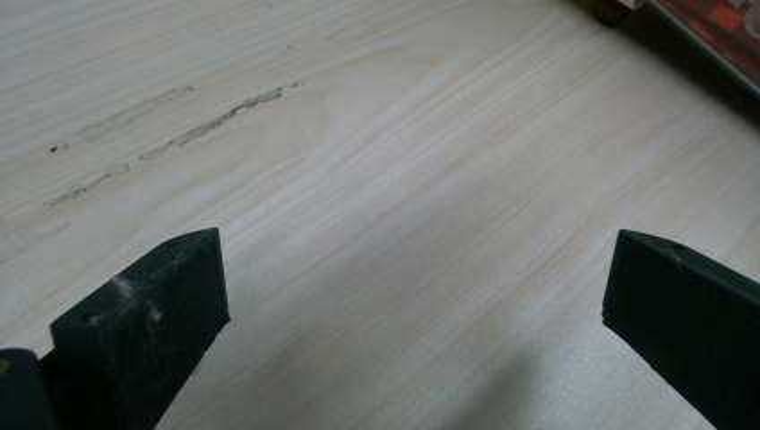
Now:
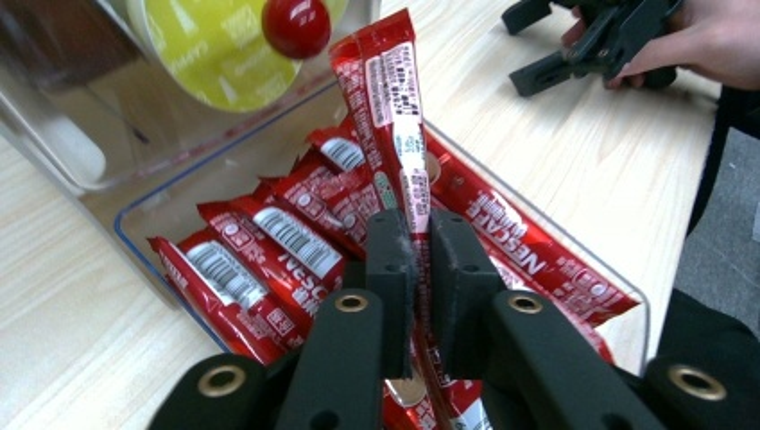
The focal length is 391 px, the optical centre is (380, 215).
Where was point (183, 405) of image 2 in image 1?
on the gripper
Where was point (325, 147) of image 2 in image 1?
out of view
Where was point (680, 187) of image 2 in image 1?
out of view
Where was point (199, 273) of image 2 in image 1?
out of view
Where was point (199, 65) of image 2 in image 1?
out of view
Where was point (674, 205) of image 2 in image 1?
out of view
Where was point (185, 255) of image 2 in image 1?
out of view
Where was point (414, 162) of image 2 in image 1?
out of view
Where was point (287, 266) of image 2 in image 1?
out of view
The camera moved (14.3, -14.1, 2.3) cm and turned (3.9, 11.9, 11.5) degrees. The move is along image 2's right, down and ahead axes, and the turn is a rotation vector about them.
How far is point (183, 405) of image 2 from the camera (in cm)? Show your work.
Same point in image 1: it moves with the camera, so can't triangulate
Estimated depth ~ 5.2 cm
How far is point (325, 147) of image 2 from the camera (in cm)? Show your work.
Same point in image 1: out of view, so can't triangulate
Estimated depth ~ 15.6 cm
